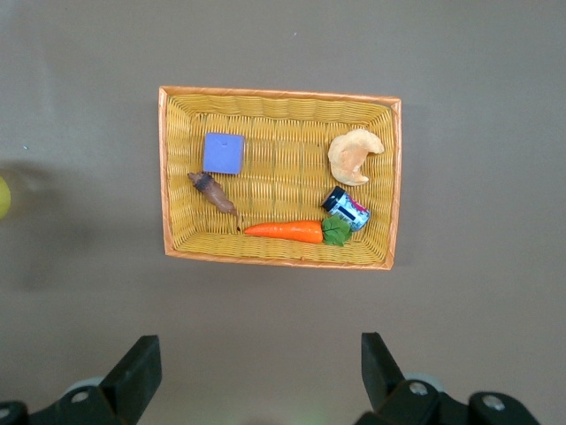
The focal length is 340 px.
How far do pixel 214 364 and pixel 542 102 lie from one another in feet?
2.553

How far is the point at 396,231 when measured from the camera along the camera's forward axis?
57.9cm

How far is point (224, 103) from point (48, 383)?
0.663 m

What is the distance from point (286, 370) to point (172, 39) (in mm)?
655

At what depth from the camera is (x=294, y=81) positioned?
0.606 metres

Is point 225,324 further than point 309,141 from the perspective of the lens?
Yes

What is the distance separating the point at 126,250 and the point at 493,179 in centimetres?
69.5

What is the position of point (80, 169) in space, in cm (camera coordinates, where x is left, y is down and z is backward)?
(38.2, -8.3, -63.6)

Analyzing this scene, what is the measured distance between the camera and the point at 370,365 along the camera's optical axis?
5.23 inches

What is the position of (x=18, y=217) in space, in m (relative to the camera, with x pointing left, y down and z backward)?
(0.512, 0.007, -0.650)

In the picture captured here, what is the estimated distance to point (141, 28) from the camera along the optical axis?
602 mm

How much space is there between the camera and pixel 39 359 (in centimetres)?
68.4

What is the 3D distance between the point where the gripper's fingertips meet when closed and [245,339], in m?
0.541

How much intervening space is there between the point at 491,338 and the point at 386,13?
63.2 centimetres

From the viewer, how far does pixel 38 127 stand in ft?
2.061

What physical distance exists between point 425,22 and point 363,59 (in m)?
0.124

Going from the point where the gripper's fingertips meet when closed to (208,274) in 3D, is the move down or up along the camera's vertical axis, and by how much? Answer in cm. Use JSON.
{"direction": "down", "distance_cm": 5.5}

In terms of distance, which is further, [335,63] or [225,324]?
[225,324]

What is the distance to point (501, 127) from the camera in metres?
0.606

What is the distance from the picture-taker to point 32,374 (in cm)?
68.8

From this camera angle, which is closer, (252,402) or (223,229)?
(223,229)

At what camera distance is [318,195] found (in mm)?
628

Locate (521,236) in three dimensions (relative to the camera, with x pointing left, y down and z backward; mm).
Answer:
(-439, 43, -630)

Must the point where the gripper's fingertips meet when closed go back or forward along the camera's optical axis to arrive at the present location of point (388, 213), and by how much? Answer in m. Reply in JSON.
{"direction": "forward", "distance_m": 0.418}

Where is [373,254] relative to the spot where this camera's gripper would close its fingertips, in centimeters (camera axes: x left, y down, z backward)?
(-16.8, 1.2, -44.2)
